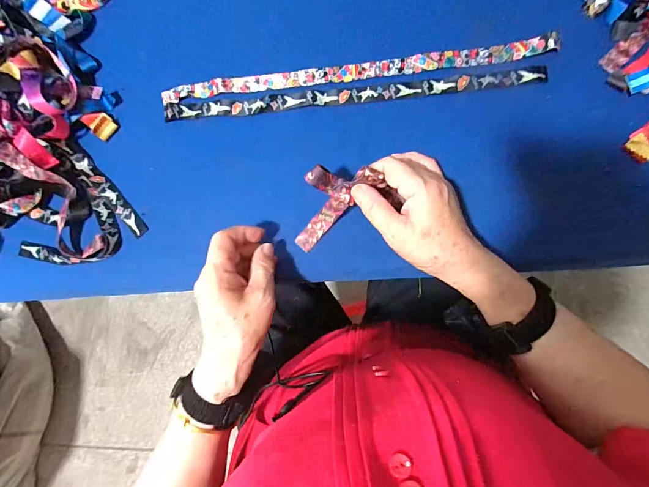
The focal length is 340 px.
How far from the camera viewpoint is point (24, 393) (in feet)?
3.419

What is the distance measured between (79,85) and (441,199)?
451 millimetres

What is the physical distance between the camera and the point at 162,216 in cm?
41.4

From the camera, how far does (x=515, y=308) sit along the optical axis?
30.7 centimetres

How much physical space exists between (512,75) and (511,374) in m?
0.319

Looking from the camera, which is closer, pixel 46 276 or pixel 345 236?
pixel 345 236

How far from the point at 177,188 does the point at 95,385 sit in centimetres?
114.4

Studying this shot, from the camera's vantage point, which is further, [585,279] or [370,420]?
[585,279]

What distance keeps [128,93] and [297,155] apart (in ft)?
0.766

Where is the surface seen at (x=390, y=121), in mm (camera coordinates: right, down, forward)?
(75, -139, 389)

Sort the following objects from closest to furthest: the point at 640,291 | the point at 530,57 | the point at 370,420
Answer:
the point at 370,420
the point at 530,57
the point at 640,291

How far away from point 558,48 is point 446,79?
0.115 metres

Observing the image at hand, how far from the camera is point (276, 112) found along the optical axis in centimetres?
40.2

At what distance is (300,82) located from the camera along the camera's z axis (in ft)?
1.318

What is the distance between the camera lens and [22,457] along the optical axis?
107.0cm

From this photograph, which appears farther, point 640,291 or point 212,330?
point 640,291

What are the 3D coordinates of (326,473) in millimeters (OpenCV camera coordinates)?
(1, 129, 192)

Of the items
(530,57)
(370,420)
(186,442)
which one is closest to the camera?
(370,420)

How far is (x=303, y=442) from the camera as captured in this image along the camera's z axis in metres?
0.211

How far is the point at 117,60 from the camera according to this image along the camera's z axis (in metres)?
0.439

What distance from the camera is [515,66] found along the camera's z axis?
1.214 ft

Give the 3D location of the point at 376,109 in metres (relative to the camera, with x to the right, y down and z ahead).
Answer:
(0.059, -0.152, 0.388)

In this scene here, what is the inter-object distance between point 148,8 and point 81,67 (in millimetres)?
116
